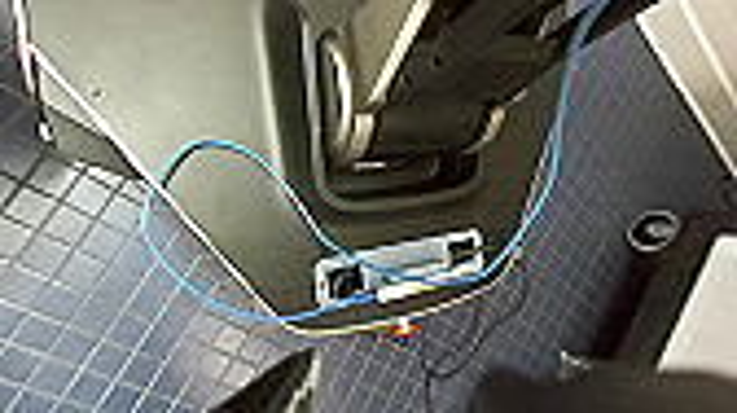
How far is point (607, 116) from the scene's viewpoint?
1.089m

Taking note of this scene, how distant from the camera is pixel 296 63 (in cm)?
36.6

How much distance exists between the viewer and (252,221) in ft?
1.206

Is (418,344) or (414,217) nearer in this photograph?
(414,217)

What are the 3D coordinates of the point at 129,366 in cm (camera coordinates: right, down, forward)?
(-36.7, 23.4, 61.3)

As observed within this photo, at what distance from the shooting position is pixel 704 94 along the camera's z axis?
120.9cm

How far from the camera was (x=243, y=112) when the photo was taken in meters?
0.367

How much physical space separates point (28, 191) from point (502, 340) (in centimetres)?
98.9

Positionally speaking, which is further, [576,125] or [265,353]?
[576,125]

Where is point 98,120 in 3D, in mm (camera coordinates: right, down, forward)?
(-216, -79, 318)

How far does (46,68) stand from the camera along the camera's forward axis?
1.005 feet

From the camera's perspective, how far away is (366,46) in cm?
31.5

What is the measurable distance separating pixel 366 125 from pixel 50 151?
0.498m

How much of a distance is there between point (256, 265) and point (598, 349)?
116.8 centimetres

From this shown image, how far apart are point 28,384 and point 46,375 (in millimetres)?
23

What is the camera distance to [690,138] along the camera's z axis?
1278 millimetres

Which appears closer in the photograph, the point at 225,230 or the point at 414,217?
the point at 225,230

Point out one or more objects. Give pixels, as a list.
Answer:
- blue cable (282, 186)
